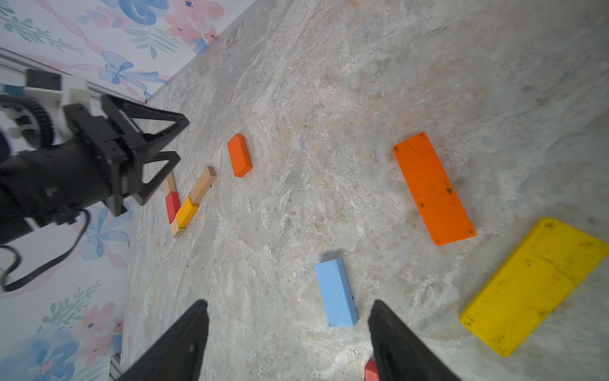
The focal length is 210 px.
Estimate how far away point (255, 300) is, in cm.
30.8
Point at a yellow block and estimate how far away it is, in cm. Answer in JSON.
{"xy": [534, 287], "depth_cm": 14.2}
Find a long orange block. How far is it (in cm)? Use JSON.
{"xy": [433, 189], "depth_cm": 18.3}
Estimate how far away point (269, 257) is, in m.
0.30
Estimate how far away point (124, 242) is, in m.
0.67
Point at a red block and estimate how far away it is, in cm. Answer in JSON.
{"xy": [173, 206], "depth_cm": 45.2}
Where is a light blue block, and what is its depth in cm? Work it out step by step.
Position in the image: (335, 291)
Endpoints: (321, 297), (350, 290)
Size in pixels = √((350 - 321)² + (297 - 290)²) = 30 px
Actual size ≈ 3.2 cm
Distance from the camera = focal length · actual size / size in pixels = 210 · 3.2 / 30 = 22.4 cm
